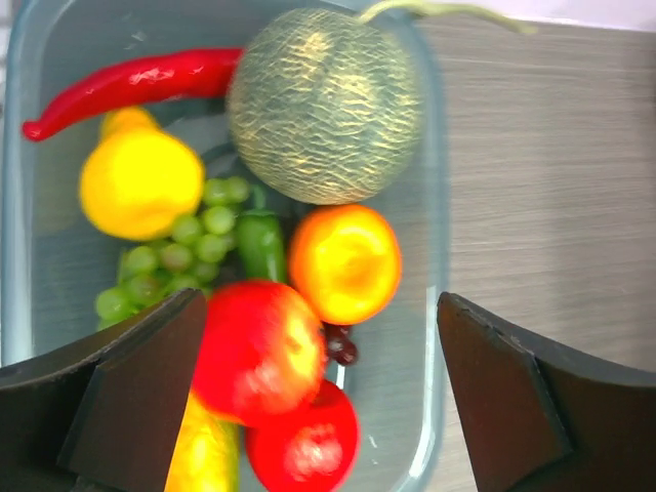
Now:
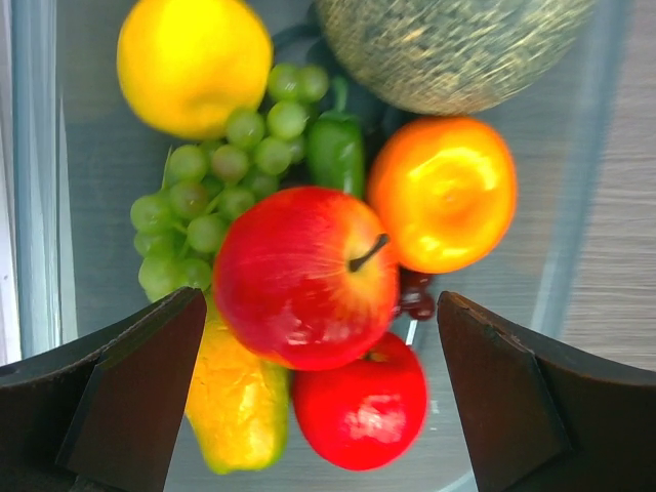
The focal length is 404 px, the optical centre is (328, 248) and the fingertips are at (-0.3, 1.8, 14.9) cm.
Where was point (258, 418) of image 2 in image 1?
[210, 469]
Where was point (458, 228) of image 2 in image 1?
[361, 286]
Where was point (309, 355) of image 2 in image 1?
[261, 404]
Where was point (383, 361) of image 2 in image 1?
[319, 403]
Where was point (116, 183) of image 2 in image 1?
[74, 283]
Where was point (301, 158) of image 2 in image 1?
[234, 247]
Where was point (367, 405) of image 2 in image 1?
[310, 440]
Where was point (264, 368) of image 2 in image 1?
[213, 424]
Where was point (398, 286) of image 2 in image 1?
[324, 339]
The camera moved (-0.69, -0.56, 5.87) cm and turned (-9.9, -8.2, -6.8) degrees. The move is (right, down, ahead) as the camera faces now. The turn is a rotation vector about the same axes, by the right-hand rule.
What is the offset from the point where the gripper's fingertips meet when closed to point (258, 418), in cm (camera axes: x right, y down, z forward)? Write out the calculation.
Match in image 1: (210, 469)
Lens distortion: small
Without the rotation = (210, 469) rotated by (9.9, 8.2, 6.8) degrees = (258, 370)
Parallax in y = 370 − 418 = -48 px
Pixels from centre = 370 − 248 = 122 px
Depth = (focal length × move down − pixels from centre × move ahead) / parallax = (404 × (-0.56) − 122 × 5.87) / (-48) = (-226.24 − 716.14) / (-48) = -942.38 / (-48) = 19.6 cm
Right of the camera = (x − centre x) × depth / focal length = (258 − 328) × 19.6 / 404 = -3.4 cm
Down from the camera = (y − centre y) × depth / focal length = (418 − 248) × 19.6 / 404 = 8.2 cm
From the fingertips = (right, down, depth) − fingertips = (-3.4, 8.2, 19.6) − (-0.3, 1.8, 14.9) = (-3.1, 6.4, 4.7) cm
Between the fingers? no
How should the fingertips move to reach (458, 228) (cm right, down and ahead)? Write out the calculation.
Match in image 1: (361, 286)
Lens distortion: small
Without the rotation = (361, 286) rotated by (9.9, 8.2, 6.8) degrees = (419, 223)
Parallax in x = 419 − 458 = -39 px
Pixels from centre = 419 − 328 = 91 px
Depth = (focal length × move right − pixels from centre × move ahead) / parallax = (404 × (-0.69) − 91 × 5.87) / (-39) = (-278.76 − 534.17) / (-39) = -812.93 / (-39) = 20.8 cm
Right of the camera = (x − centre x) × depth / focal length = (458 − 328) × 20.8 / 404 = 6.7 cm
Down from the camera = (y − centre y) × depth / focal length = (228 − 248) × 20.8 / 404 = -1.0 cm
From the fingertips = (right, down, depth) − fingertips = (6.7, -1.0, 20.8) − (-0.3, 1.8, 14.9) = (7.0, -2.8, 5.9) cm
Between the fingers? no
